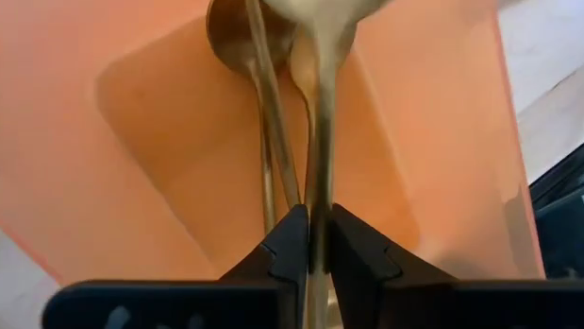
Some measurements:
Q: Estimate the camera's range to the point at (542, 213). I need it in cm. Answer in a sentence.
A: Along the camera's viewing axis, the point at (542, 213) is 19.9 cm out.
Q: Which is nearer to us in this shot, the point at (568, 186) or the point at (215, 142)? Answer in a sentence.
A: Comparing the point at (568, 186) and the point at (215, 142), the smaller distance from the camera belongs to the point at (215, 142).
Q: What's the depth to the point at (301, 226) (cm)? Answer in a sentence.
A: The range from the camera to the point at (301, 226) is 8.4 cm.
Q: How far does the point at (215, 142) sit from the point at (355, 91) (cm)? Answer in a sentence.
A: The direct distance between the point at (355, 91) and the point at (215, 142) works out to 6.8 cm.
